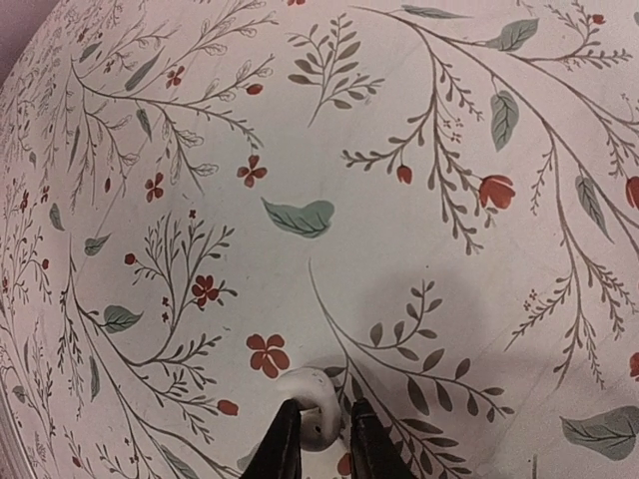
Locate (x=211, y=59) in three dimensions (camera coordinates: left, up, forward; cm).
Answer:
(5.5, 8.9, 14.8)

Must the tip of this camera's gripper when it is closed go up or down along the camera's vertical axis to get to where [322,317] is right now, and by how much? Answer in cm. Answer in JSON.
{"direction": "up", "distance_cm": 2.6}

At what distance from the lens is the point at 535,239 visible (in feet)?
0.294

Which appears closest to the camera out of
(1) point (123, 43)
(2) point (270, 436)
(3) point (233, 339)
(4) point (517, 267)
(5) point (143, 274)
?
(2) point (270, 436)

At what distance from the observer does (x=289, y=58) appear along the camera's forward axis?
0.131 meters

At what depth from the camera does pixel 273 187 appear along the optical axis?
123mm

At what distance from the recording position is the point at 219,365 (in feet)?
0.390

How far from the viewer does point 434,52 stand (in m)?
0.110

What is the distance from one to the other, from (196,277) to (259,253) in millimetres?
30

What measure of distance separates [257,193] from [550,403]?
4.90 inches

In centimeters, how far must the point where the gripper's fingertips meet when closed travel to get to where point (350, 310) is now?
3.3

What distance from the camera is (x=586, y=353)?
0.078 metres

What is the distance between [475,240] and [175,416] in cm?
13.5

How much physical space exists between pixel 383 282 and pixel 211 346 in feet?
0.229

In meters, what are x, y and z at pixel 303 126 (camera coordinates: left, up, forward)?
(0.007, 0.042, 0.123)

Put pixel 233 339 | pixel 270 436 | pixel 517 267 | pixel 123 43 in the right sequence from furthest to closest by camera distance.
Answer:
pixel 123 43, pixel 233 339, pixel 517 267, pixel 270 436

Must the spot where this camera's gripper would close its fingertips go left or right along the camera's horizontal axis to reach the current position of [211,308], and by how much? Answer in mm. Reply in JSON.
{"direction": "left", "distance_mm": 43}

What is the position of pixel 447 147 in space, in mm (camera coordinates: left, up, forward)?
(-41, 30, 103)

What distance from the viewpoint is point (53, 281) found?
17.0 cm

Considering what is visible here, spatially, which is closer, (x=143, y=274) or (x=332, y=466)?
(x=332, y=466)

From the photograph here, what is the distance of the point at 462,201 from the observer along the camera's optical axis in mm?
99

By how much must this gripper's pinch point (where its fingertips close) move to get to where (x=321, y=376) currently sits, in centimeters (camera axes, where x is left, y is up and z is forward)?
(0.1, 0.8, 1.0)

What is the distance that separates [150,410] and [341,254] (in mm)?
113

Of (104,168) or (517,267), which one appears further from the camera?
(104,168)

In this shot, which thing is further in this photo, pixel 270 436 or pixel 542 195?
pixel 542 195

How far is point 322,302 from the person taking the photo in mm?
110

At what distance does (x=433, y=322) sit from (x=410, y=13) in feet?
0.391
